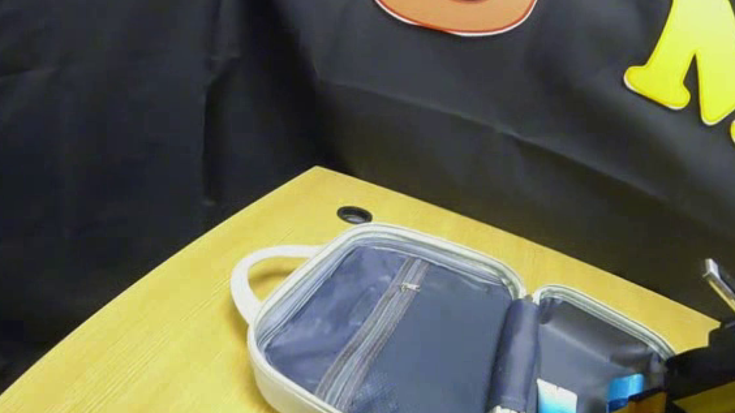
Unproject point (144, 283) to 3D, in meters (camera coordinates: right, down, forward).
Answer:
(-0.232, 0.076, 0.376)

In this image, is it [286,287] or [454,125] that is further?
[454,125]

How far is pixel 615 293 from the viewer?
0.58 metres

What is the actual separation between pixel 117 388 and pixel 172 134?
527 millimetres

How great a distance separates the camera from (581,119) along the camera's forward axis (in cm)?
57.3

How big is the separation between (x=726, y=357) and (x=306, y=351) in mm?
282

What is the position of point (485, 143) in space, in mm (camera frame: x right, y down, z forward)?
(184, -119, 640)

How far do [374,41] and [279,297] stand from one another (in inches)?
20.50

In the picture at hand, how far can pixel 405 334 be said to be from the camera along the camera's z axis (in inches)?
13.07

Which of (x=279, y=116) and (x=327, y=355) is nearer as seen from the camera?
(x=327, y=355)

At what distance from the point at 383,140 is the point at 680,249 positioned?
0.56 meters

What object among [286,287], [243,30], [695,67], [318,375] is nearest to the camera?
[318,375]

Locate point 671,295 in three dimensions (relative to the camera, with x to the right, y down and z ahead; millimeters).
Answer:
(560, 156, 597)

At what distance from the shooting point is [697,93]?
48.2 centimetres

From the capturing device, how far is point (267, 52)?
0.68 meters

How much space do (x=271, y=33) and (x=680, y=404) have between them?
77.8 cm

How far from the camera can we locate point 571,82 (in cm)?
56.3

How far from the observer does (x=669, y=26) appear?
0.47m

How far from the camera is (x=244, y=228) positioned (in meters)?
0.51

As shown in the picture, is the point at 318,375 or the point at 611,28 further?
the point at 611,28

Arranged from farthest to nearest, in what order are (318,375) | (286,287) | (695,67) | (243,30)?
(243,30)
(695,67)
(286,287)
(318,375)

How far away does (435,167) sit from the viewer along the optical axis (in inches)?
26.81

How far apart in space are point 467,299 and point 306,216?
0.27 meters
